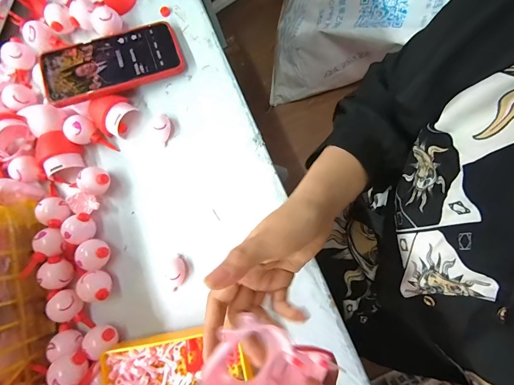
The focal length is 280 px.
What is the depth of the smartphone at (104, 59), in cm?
34.9
